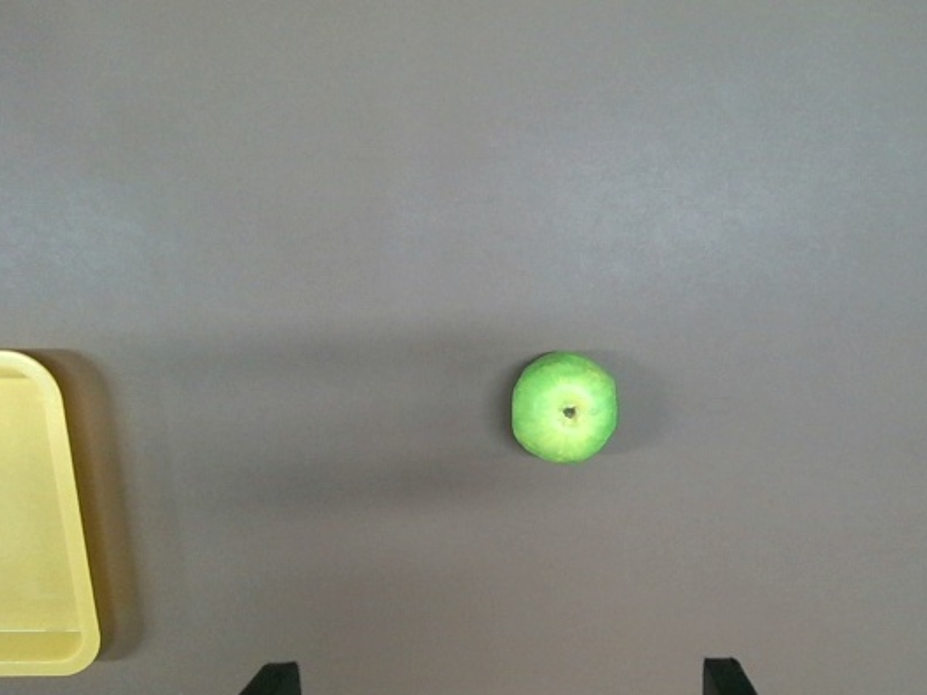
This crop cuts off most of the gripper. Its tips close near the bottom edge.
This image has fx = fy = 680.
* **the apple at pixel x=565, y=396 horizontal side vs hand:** right
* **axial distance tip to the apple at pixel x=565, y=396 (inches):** 11.9
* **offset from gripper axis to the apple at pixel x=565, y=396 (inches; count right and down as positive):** (1.0, -1.7)
